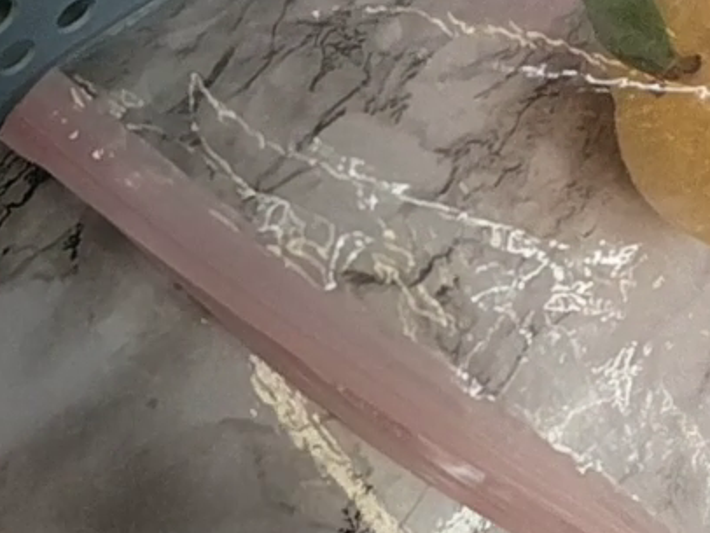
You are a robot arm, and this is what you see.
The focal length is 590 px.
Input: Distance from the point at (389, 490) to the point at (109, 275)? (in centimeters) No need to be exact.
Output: 8 centimeters.
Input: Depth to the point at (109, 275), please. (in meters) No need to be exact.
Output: 0.12 meters.
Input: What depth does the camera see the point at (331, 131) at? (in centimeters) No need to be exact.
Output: 14 centimeters.
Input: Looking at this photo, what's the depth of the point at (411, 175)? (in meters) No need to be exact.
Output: 0.14 meters.
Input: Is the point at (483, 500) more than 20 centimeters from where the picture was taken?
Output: Nope.
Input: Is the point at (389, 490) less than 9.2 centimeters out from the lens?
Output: Nope.
